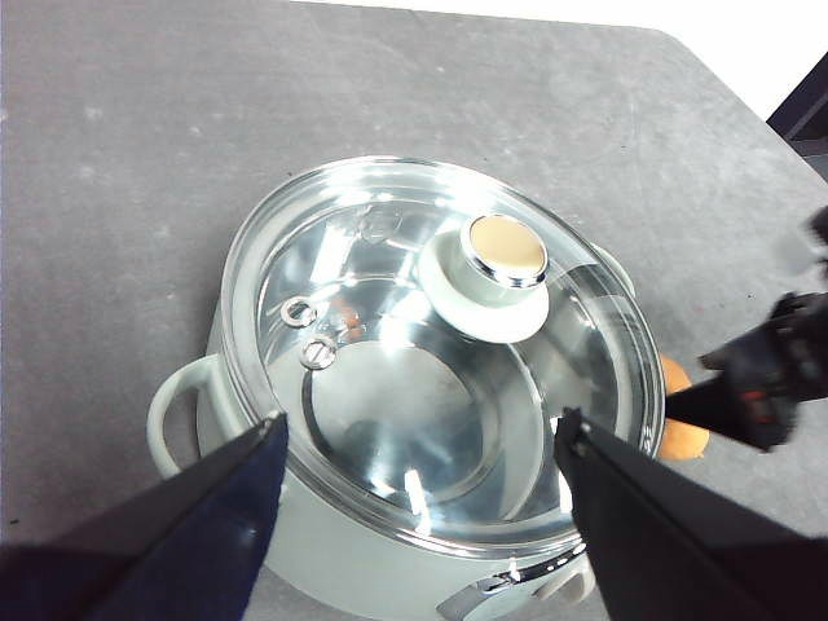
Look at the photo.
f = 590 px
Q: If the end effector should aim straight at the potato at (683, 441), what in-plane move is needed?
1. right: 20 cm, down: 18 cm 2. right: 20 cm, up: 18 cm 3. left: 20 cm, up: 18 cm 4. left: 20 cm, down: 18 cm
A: 1
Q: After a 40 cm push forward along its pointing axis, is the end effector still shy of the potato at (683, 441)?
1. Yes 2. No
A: 2
